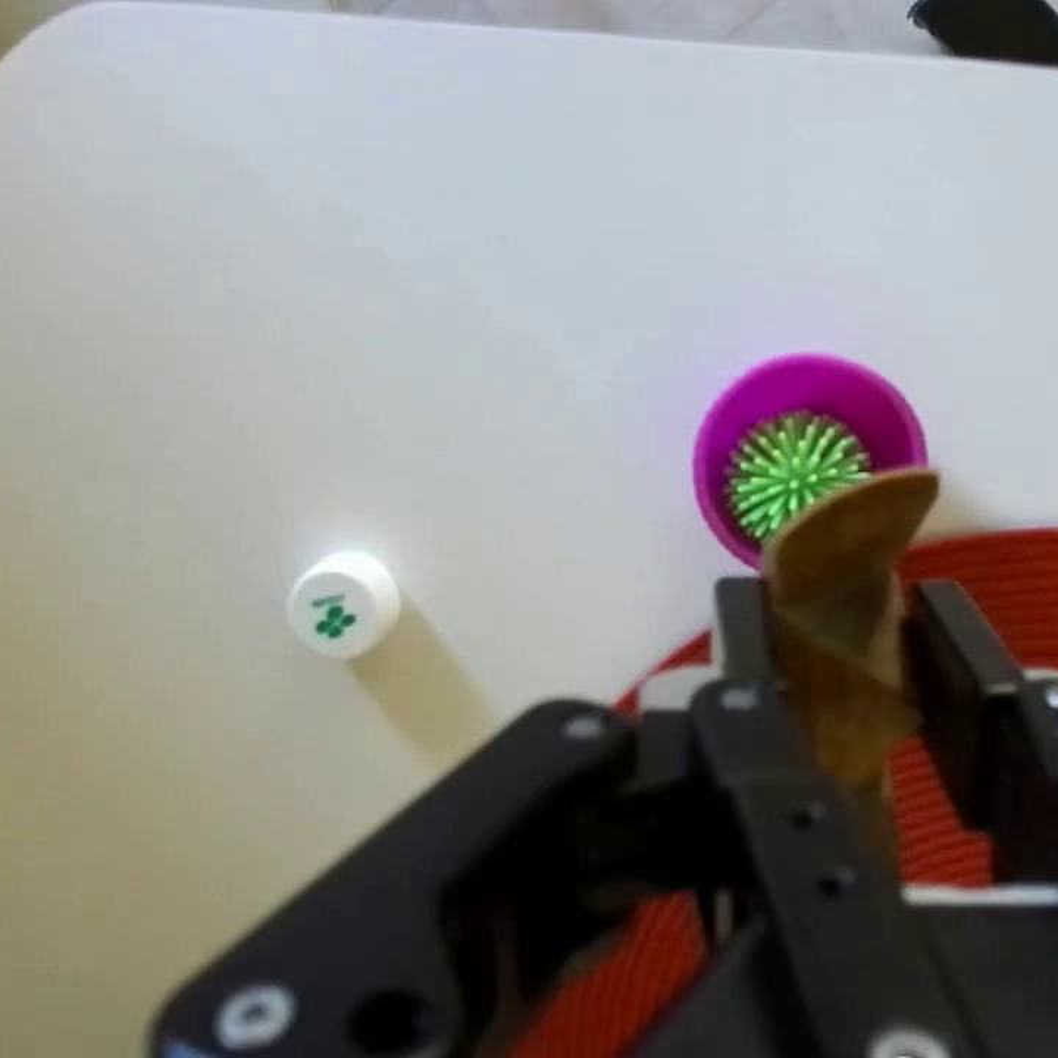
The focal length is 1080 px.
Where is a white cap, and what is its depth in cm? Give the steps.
Location: (343, 600)
Edge pixels: (305, 643), (382, 566)
Size in the image = sqrt((382 - 305)^2 + (643 - 566)^2) = 109 px
Actual size: about 3.2 cm
Distance from the camera = focal length * actual size / size in the image = 1080 * 3.2 / 109 = 31.7 cm
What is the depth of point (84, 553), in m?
0.341
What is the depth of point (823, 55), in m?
0.286
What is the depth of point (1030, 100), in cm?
28.1
